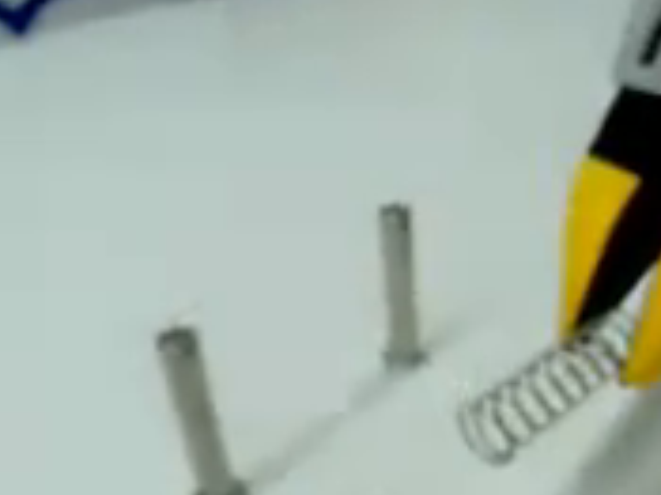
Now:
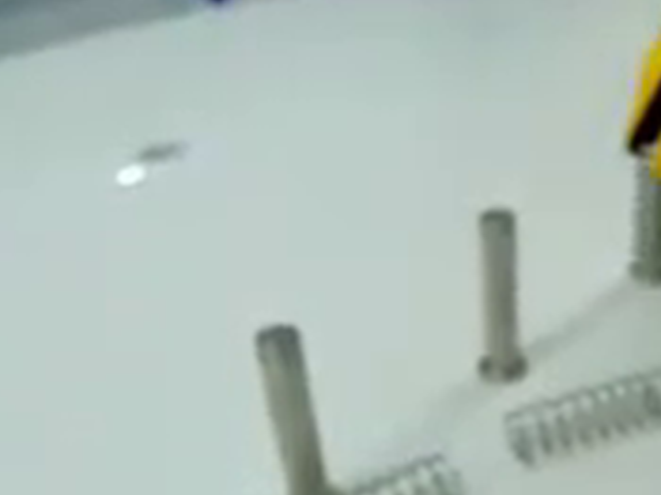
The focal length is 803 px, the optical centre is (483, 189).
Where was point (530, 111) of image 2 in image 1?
[296, 153]
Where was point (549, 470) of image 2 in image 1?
out of view
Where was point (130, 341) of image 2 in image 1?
out of view
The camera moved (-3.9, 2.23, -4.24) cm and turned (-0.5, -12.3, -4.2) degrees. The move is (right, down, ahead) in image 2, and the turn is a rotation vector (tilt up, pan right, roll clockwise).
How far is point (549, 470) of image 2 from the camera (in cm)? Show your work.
In image 1: out of view, so can't triangulate
Estimated depth: about 22.1 cm
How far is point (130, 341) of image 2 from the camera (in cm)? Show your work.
In image 1: out of view, so can't triangulate
Estimated depth: about 28.8 cm
